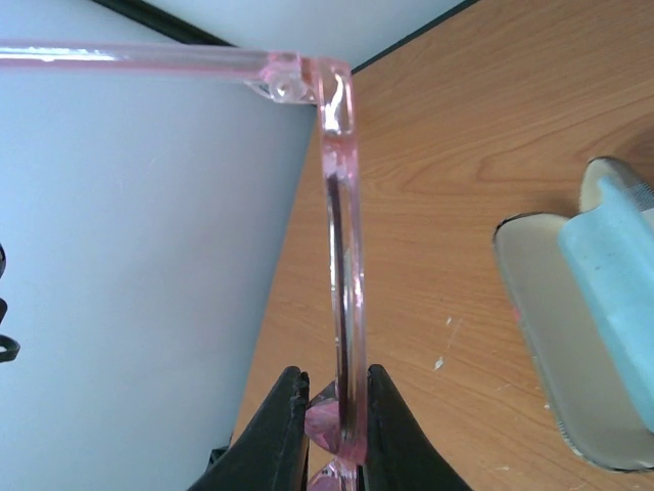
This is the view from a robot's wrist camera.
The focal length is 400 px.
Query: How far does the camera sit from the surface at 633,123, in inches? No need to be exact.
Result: 10 inches.
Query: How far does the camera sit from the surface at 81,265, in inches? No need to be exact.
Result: 26 inches.
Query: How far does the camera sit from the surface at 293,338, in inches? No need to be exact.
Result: 24 inches.
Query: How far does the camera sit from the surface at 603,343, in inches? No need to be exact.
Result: 9 inches.
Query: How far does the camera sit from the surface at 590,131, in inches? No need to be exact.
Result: 11 inches.
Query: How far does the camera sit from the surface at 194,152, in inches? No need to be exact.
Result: 28 inches.
